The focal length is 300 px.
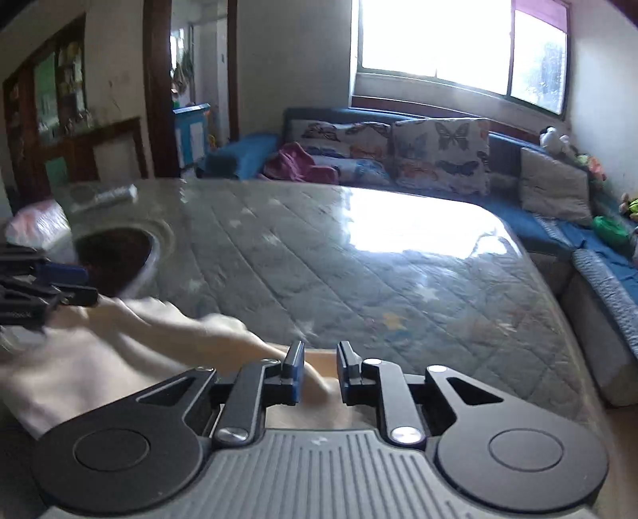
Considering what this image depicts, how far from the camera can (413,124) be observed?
57.75 inches

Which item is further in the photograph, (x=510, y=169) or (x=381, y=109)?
(x=381, y=109)

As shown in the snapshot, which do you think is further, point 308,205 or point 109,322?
point 308,205

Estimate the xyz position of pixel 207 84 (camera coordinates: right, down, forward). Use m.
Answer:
(-1.545, -2.677, 3.262)

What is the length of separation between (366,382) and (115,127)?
8.175 ft

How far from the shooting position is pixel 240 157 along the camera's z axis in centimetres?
121.5

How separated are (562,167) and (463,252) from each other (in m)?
1.808

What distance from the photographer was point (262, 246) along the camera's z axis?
33.9 cm

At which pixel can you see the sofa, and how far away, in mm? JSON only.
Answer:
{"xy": [518, 168], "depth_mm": 1467}

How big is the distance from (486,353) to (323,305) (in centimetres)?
14.8

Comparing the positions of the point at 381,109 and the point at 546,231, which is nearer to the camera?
the point at 546,231

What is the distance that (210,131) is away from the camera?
352.0cm

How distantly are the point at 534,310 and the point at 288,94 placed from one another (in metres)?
1.918

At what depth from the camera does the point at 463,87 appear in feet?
6.186

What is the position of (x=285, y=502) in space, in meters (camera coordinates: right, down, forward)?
(-0.005, 0.035, 0.037)

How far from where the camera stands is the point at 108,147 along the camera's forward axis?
1981 millimetres

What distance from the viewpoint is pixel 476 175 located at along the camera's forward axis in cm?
147.0

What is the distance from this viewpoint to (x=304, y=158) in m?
1.452
